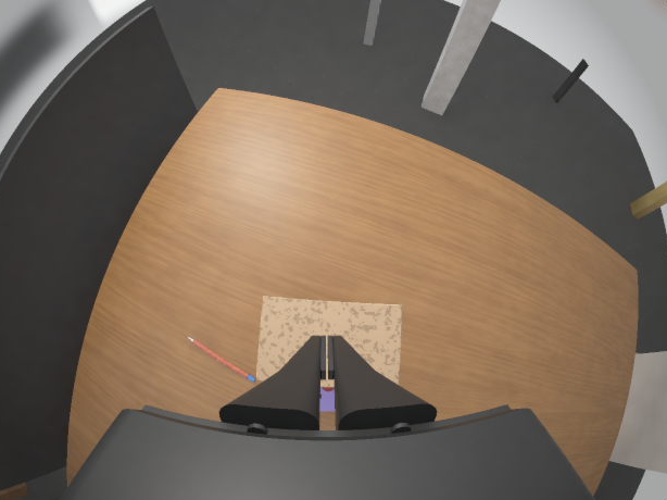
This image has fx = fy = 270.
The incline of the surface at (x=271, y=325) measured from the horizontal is 0 deg.
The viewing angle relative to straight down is 18 deg.
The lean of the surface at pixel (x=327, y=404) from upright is 90 deg.
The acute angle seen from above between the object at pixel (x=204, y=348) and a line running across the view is 27 deg.
